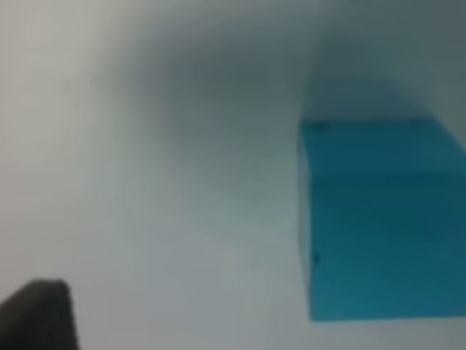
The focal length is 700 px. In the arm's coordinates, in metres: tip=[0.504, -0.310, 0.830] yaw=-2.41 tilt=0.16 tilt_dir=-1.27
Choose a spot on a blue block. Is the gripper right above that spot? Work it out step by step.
Blue block: at (389, 187)
Going straight down, the gripper lands at: (304, 231)
Gap right in the image ≈ 0.019 m
Gap up in the image ≈ 0.010 m
Image right, in the arm's axes = (cos(yaw), sin(yaw)) = (cos(-2.41), sin(-2.41)) = (-0.744, -0.668)
Image up, in the arm's axes = (-sin(yaw), cos(yaw)) = (0.668, -0.744)
Move = gap right × image right + gap up × image up = 0.019 × (-0.744, -0.668) + 0.010 × (0.668, -0.744) = (-0.007, -0.020) m
New position = tip + move = (0.504, -0.310) + (-0.007, -0.020) = (0.497, -0.330) m
Distance to move = √((-0.007)² + (-0.020)²) = 0.021 m
Lined up (within 0.02 m)? 0.021 ≥ 0.02, so no
